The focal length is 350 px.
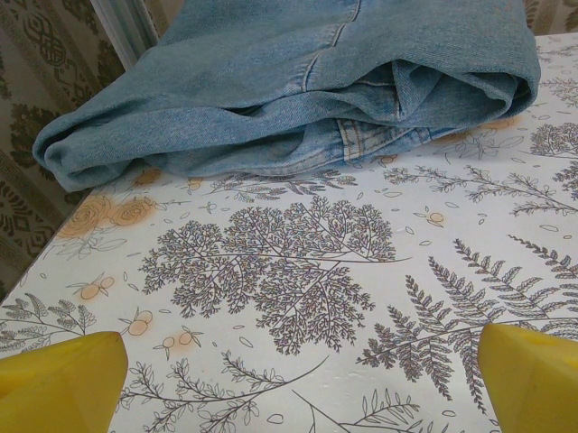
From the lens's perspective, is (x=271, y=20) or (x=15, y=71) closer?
(x=15, y=71)

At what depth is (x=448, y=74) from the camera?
19.7cm

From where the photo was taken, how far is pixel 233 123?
0.758 feet

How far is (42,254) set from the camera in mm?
244

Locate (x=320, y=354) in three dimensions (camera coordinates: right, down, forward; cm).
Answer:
(1.3, 6.5, 16.6)

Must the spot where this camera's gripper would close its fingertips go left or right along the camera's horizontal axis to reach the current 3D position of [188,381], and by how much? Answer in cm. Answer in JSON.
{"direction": "left", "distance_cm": 5.2}

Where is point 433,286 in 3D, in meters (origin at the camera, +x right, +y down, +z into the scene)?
(0.073, 0.036, 0.181)

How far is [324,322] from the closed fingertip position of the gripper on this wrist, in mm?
87

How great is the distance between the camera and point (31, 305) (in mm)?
215

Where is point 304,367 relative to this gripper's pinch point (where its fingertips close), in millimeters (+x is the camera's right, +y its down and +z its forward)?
(4, 36, 70)

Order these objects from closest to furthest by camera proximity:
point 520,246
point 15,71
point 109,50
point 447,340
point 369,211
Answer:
point 447,340 < point 520,246 < point 369,211 < point 15,71 < point 109,50

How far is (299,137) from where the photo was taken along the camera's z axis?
25.3 centimetres

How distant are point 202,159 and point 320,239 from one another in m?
0.11

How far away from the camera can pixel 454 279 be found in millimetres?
182

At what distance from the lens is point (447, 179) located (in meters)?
0.23

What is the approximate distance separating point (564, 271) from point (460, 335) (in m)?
0.07

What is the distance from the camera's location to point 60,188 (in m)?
0.34

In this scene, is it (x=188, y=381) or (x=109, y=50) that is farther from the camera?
(x=109, y=50)

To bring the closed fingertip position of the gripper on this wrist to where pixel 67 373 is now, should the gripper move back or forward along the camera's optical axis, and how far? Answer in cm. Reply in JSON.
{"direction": "back", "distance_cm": 2.1}

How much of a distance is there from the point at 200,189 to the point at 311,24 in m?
0.19

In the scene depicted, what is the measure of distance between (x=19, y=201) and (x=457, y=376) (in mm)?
354

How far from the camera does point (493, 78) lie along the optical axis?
0.19 meters

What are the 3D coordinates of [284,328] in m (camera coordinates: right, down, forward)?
(-0.004, 0.057, 0.178)

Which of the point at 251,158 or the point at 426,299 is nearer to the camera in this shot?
the point at 426,299

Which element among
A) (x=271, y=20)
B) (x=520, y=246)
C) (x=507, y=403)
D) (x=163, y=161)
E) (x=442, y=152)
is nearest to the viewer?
(x=507, y=403)

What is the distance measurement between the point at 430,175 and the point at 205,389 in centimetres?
18.7

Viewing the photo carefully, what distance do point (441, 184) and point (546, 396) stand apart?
17.7cm
